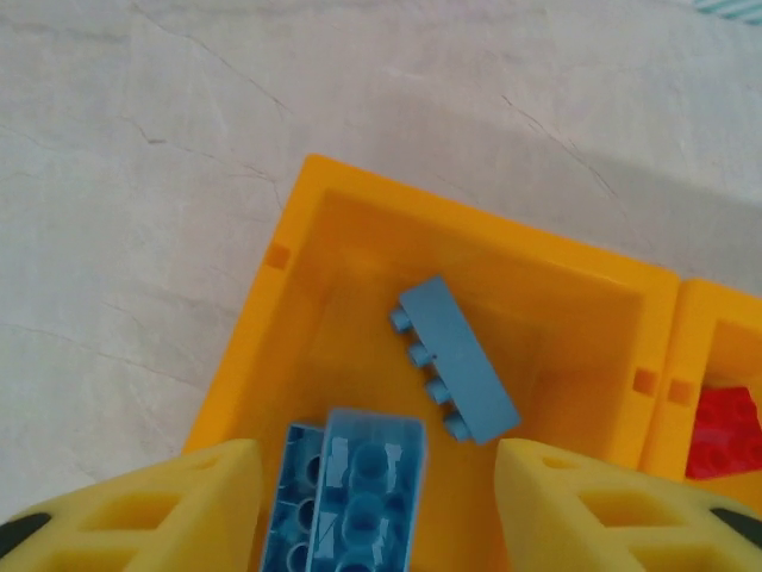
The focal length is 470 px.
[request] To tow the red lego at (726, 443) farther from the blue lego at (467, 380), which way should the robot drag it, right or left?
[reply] right
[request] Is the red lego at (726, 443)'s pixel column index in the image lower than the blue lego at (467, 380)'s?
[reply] no
